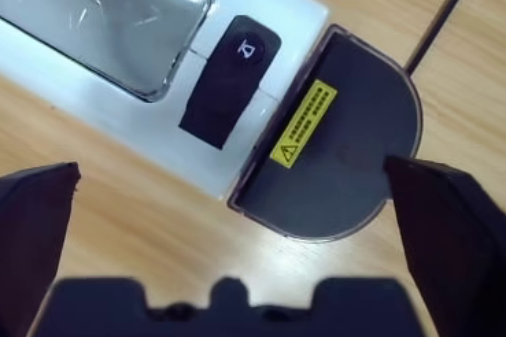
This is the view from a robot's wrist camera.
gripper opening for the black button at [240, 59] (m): 0.021
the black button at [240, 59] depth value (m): 0.151
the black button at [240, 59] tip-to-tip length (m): 0.048
